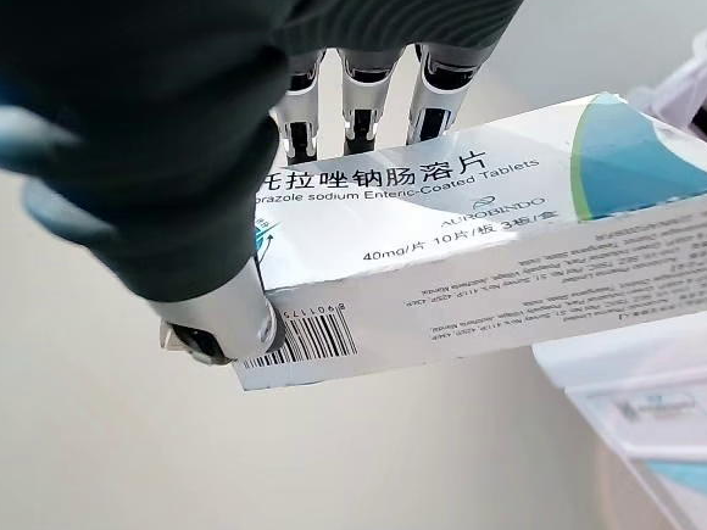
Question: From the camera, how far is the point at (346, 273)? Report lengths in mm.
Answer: Around 84 mm.

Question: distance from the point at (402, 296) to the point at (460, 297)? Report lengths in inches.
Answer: Around 0.5 in.

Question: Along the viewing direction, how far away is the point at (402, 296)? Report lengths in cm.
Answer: Around 8.6 cm.

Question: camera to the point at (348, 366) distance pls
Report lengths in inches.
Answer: Around 3.9 in.

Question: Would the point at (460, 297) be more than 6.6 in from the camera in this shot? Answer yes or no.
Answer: No.

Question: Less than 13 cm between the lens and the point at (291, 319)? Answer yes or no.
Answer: Yes.

